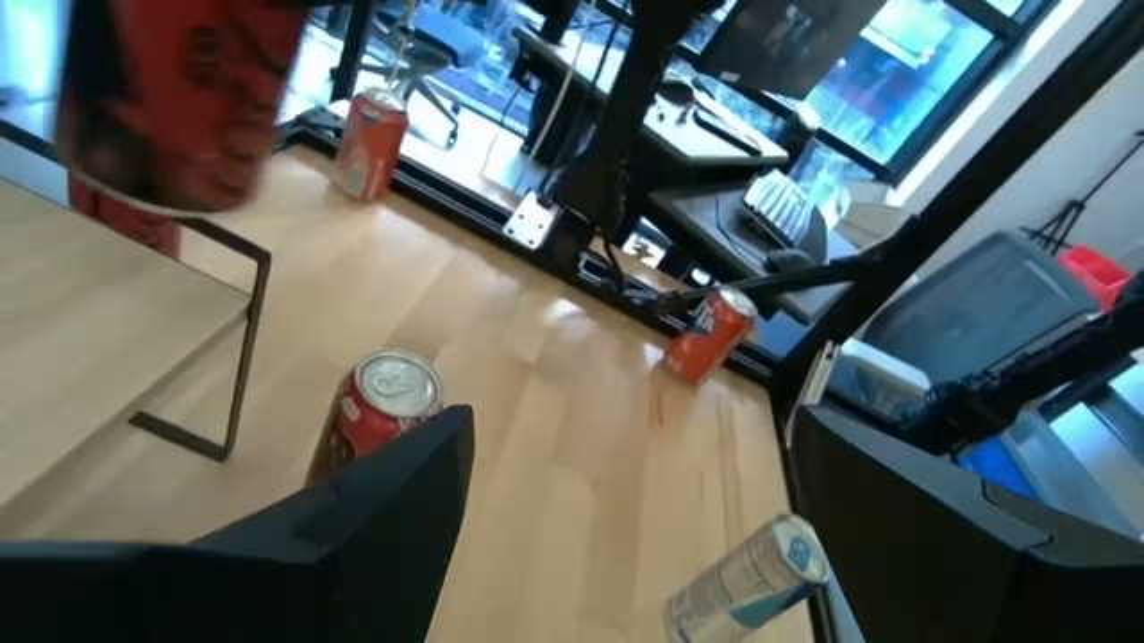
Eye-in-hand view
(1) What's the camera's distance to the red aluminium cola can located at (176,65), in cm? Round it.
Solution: 18 cm
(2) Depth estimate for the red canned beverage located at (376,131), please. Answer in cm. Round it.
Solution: 64 cm
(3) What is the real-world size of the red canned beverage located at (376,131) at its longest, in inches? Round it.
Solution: 5 in
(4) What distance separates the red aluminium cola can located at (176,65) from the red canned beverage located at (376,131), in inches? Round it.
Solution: 20 in
